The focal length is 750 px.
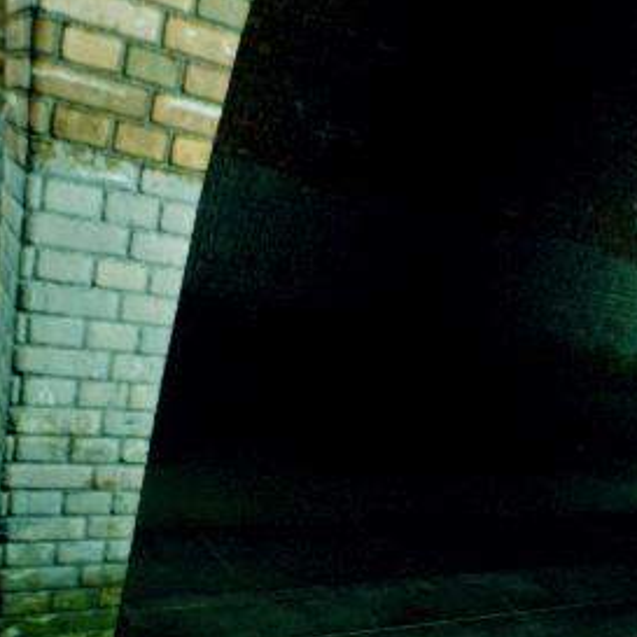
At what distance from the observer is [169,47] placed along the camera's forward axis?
82.1 inches

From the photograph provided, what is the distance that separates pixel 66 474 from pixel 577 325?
915 centimetres

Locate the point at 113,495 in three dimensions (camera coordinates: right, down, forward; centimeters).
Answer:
(-67, 59, 237)

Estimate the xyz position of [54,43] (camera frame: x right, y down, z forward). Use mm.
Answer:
(-640, -645, 1964)

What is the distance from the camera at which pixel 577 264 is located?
998 centimetres

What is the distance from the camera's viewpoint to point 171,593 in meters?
3.51

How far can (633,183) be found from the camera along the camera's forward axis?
32.4 ft

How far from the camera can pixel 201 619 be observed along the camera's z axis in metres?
3.19

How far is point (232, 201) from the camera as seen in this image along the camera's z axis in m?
7.62

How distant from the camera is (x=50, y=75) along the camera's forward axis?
198 cm

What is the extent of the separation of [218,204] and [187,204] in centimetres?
541

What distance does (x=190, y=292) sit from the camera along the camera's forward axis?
302 inches

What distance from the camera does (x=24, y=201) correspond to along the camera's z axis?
203cm

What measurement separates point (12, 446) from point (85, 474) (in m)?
0.24

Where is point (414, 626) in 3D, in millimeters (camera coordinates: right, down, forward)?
(477, 1547, 3514)
